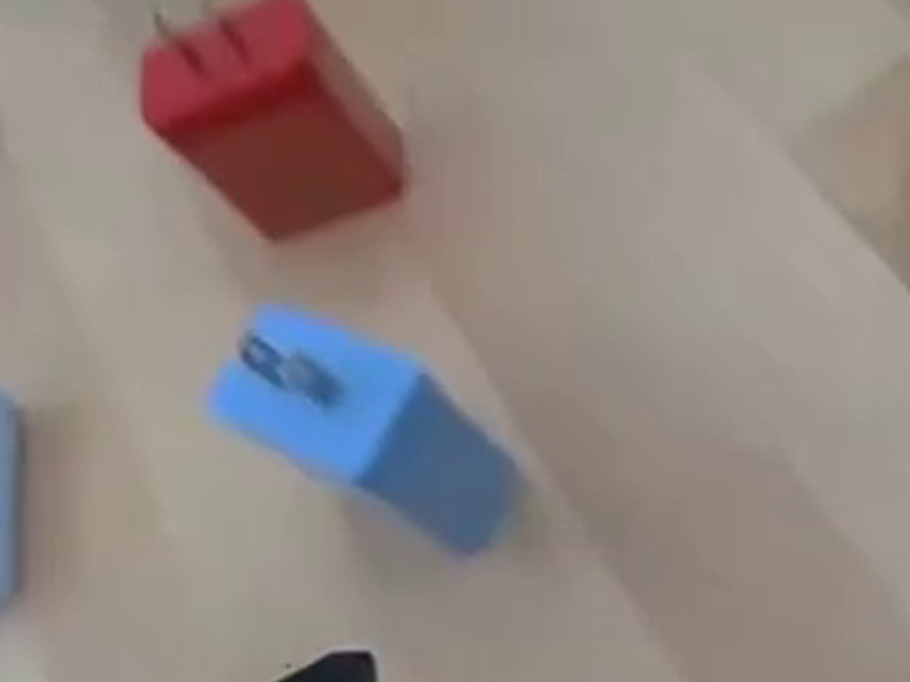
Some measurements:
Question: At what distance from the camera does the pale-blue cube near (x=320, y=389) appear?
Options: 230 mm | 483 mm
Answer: 230 mm

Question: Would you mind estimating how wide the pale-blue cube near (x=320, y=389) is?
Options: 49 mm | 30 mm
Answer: 30 mm

